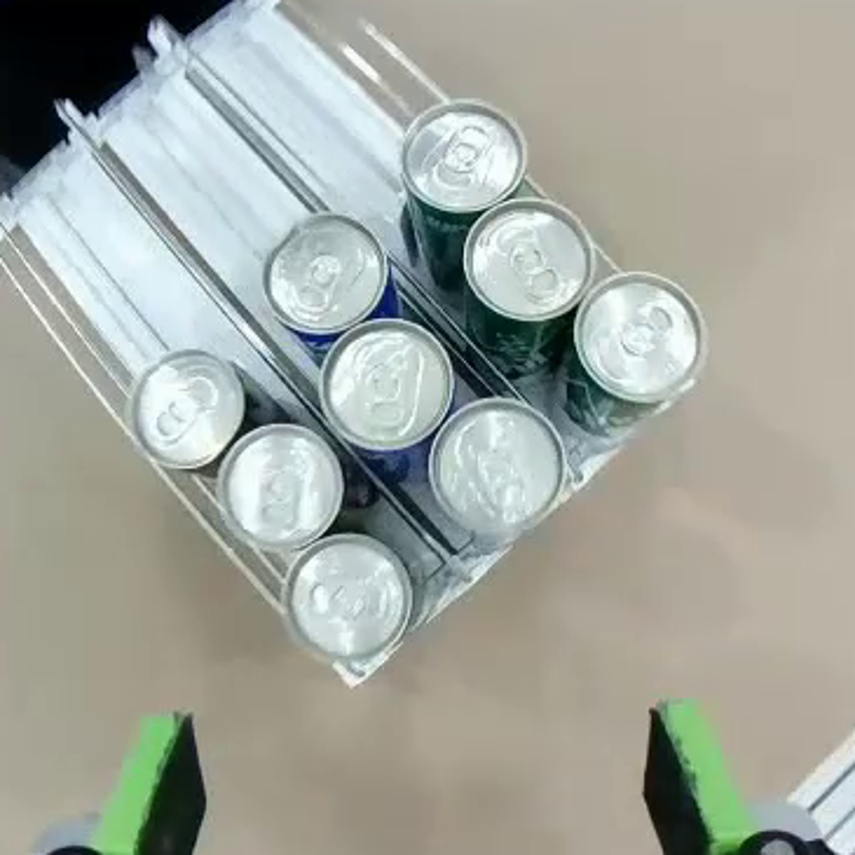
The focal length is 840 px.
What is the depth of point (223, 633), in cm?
45.9
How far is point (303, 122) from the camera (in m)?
0.480
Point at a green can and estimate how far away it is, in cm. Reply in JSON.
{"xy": [638, 354], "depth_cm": 31.5}
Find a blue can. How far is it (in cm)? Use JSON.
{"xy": [331, 284], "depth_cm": 32.8}
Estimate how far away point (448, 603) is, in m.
0.443
